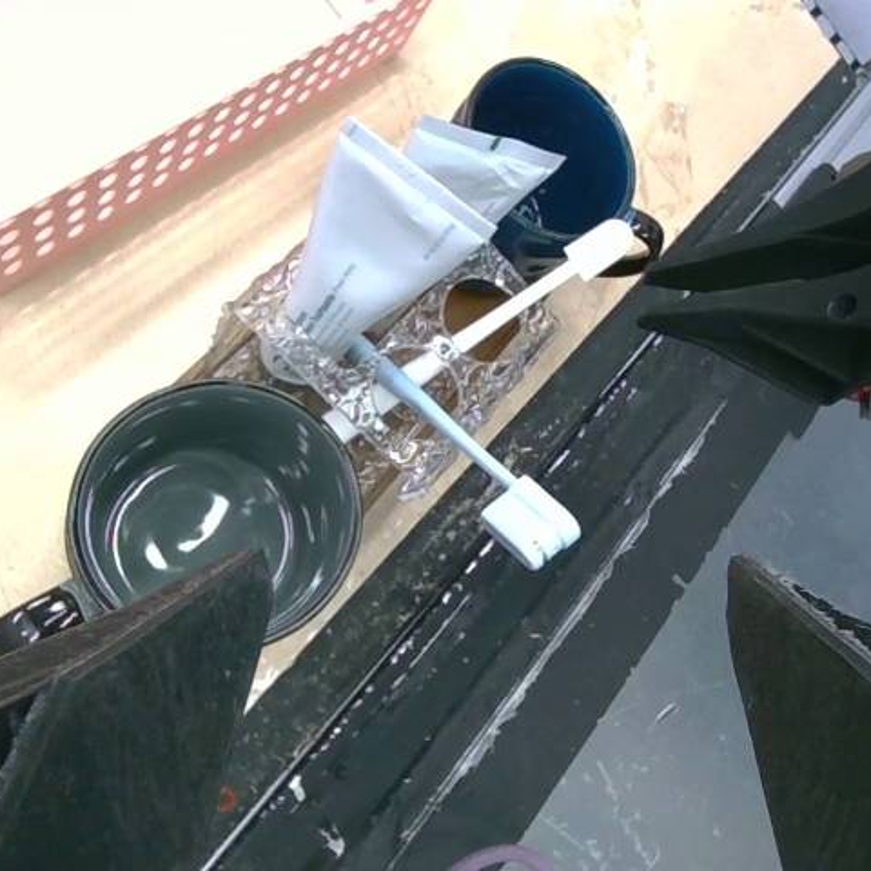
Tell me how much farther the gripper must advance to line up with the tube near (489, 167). Approximately 15.1 centimeters.
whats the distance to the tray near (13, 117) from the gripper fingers I'd put it at 35.1 centimeters.
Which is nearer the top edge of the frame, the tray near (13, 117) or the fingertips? The tray near (13, 117) is nearer the top of the frame than the fingertips.
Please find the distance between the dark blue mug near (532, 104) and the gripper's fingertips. It measures 29.8 centimeters.
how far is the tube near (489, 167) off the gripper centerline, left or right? Approximately 0.7 centimeters left.
